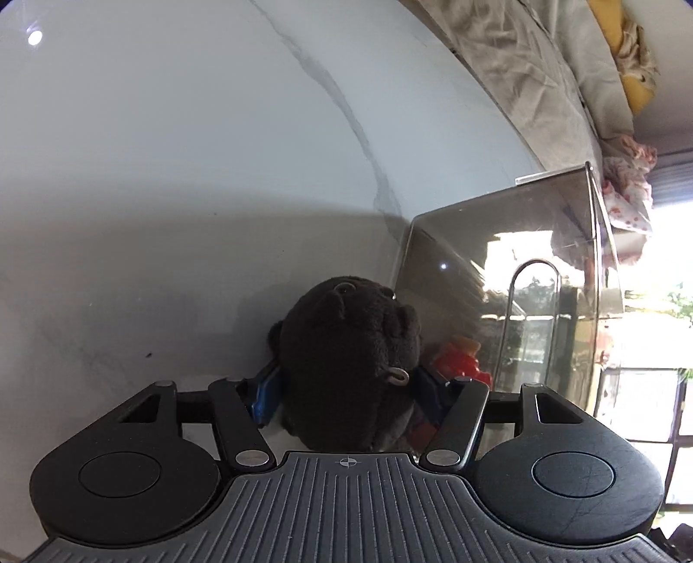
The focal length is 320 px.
Checking: how far is the spot at <78, 203> from my camera right now?
Answer:
I'd say 132 mm.
Please tell me the depth of the spot at <103, 266> as seen from the camera.
Answer:
That's 144 mm.
Please compute the straight-line distance between the spot at <226, 308> and the spot at <149, 265>.
Answer:
Best guess: 55 mm.
How far is the spot at <149, 265> from where the picture was taken?
Answer:
It's roughly 161 mm from the lens.
Tell me if the spot at <226, 308> is nearer to the camera than 100 mm. (yes/no)
Answer:
No.
Say which is nearer to the lens: the spot at <278, 316> or the spot at <376, 35>.
Answer:
That would be the spot at <278, 316>.
How far away does the spot at <416, 25> sit from the point where this was shot?
Answer:
Maybe 331 mm.
